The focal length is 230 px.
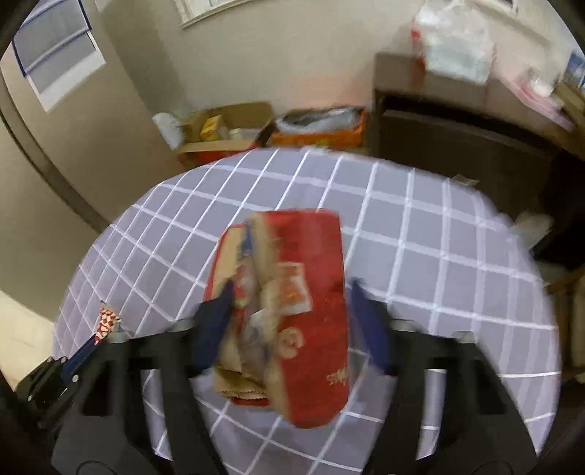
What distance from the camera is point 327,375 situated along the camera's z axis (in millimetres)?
90

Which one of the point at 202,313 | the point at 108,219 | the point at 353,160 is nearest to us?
the point at 202,313

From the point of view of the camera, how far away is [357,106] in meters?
0.862

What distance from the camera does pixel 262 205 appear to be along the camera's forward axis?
0.188 m

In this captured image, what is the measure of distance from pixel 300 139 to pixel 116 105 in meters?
0.746

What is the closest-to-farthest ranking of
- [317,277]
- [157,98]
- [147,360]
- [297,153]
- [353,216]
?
[147,360]
[317,277]
[353,216]
[297,153]
[157,98]

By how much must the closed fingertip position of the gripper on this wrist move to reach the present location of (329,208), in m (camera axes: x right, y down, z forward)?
(0.026, -0.049, 0.043)

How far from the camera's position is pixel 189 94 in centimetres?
103.4

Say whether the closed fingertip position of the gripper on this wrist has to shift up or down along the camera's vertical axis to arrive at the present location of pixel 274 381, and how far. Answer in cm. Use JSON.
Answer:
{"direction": "down", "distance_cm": 3.4}

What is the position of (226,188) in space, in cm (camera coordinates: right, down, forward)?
(-6.5, -3.5, 20.9)

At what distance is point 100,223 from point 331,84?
3.515 ft

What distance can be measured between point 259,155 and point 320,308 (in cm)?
17.7

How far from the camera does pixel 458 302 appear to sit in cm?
11.1

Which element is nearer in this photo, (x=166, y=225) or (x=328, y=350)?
(x=328, y=350)

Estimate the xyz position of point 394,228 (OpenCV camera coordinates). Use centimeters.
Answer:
(7.2, 0.2, 15.2)

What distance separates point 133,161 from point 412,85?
3.181 feet

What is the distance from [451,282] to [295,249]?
0.356 feet

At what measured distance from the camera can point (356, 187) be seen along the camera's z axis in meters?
0.179

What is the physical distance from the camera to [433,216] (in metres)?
0.149

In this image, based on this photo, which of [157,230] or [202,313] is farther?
[157,230]

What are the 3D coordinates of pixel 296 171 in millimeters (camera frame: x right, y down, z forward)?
(3, -49, 203)

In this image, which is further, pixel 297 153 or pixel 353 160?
pixel 297 153

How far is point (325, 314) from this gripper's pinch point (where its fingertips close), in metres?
0.034

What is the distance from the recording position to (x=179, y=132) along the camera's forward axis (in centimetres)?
102.7

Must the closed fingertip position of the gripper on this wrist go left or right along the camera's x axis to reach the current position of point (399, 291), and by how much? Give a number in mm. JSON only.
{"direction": "right", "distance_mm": 65}

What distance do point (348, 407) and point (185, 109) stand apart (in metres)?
1.502

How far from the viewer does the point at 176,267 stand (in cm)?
17.0
